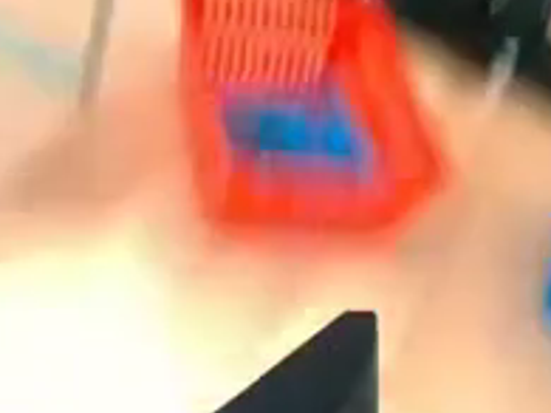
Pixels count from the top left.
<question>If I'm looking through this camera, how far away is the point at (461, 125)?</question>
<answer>63cm</answer>
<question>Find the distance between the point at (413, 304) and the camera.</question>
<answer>49cm</answer>
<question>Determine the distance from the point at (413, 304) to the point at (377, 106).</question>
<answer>13cm</answer>
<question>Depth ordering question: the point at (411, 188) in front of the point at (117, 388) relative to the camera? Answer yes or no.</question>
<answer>No</answer>
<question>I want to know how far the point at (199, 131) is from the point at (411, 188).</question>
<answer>12cm</answer>
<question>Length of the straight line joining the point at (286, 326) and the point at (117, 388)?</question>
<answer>9cm</answer>
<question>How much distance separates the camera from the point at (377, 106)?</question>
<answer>55cm</answer>
